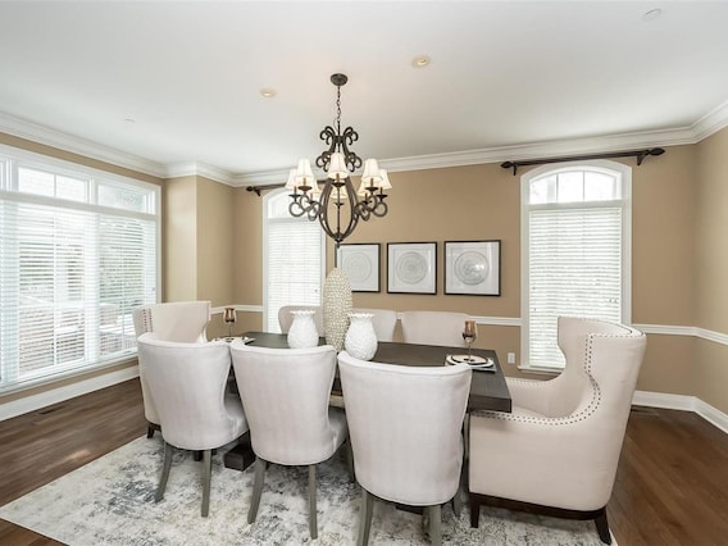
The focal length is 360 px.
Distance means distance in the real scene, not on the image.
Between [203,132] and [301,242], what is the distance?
1906 mm

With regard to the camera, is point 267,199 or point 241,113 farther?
point 267,199

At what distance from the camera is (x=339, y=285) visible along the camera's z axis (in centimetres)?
258

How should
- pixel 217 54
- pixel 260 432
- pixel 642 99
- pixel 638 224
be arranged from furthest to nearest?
pixel 638 224 → pixel 642 99 → pixel 217 54 → pixel 260 432

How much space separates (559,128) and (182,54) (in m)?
3.31

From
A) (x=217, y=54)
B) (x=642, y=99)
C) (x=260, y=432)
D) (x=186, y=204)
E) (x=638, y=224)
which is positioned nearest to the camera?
(x=260, y=432)

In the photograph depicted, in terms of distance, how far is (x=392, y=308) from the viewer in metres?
4.62

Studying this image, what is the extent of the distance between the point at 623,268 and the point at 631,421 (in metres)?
1.48

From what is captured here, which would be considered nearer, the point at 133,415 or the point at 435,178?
the point at 133,415

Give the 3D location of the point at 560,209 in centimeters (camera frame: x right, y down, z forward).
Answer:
(212, -69, 400)

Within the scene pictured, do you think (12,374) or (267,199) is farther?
(267,199)

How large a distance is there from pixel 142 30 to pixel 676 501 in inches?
163

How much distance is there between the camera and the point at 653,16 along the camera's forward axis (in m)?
1.97

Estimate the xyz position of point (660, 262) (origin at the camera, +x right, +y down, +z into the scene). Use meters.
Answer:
(2.96, -0.11, 3.74)

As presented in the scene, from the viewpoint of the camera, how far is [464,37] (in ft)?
7.01

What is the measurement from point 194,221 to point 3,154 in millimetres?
1854

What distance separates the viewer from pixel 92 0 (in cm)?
178

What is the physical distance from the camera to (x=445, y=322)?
3.13 meters

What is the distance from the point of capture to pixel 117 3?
5.93ft

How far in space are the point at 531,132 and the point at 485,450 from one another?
3091mm

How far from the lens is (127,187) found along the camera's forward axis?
435cm

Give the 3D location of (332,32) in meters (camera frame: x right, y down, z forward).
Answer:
(-0.18, -1.36, 2.06)

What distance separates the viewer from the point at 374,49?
2.21 meters
